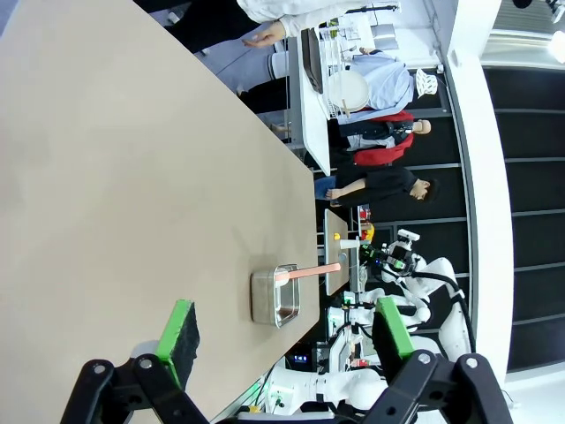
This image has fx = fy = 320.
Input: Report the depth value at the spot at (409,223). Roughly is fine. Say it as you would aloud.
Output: Four hundred fifty-six centimetres
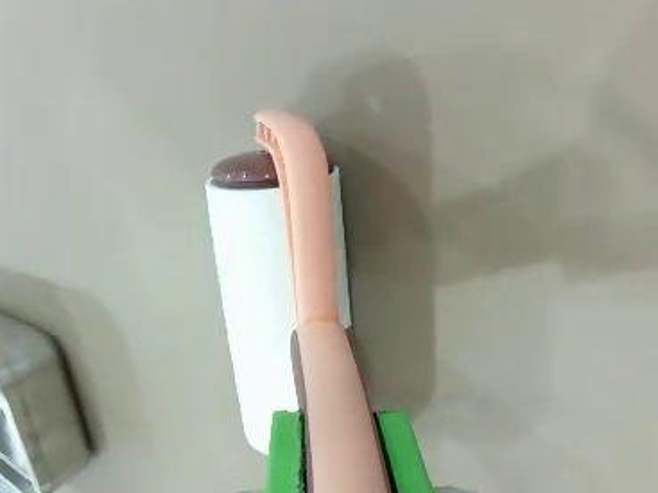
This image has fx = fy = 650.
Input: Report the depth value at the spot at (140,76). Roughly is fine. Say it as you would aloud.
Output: Twenty-eight centimetres
